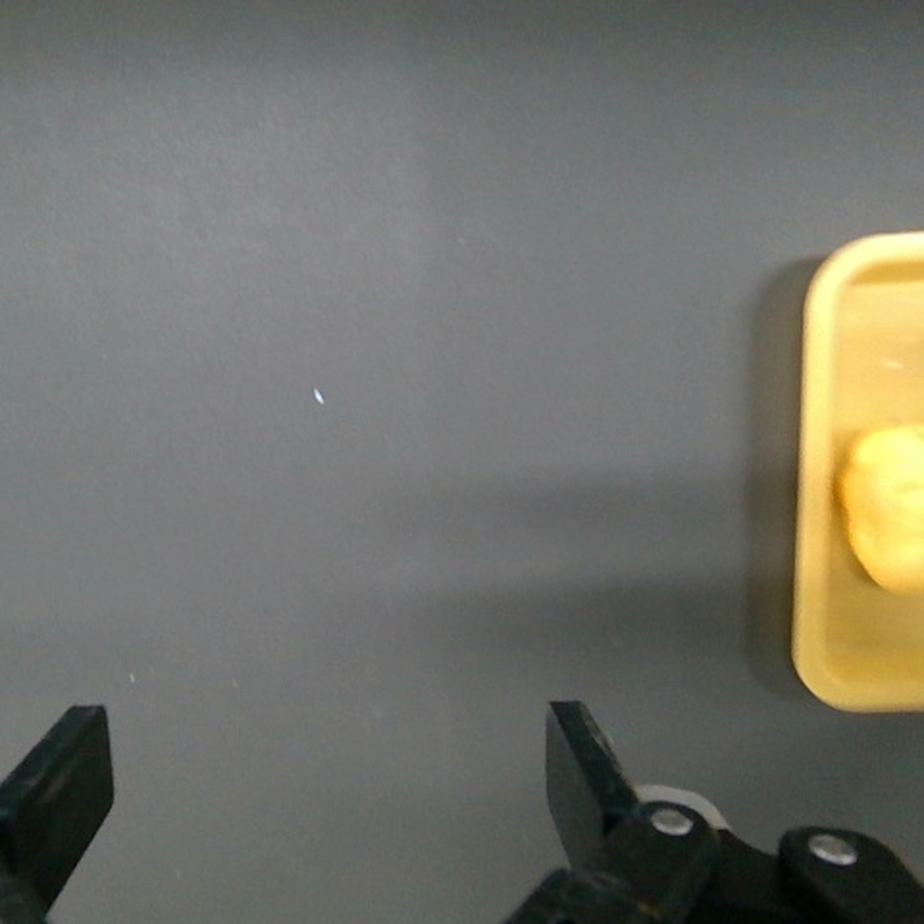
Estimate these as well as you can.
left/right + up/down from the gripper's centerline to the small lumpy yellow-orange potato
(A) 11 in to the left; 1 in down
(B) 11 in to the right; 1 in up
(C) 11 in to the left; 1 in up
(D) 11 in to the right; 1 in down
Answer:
(B)
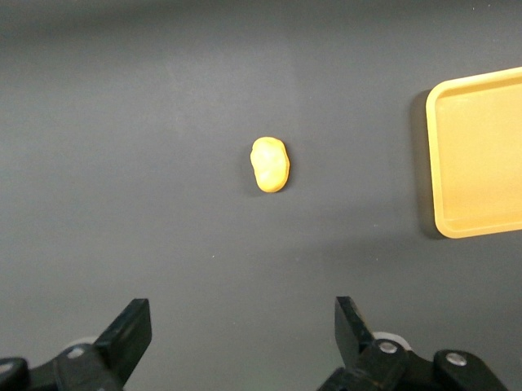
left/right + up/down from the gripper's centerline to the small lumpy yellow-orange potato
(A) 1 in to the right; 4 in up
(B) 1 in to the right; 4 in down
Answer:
(A)
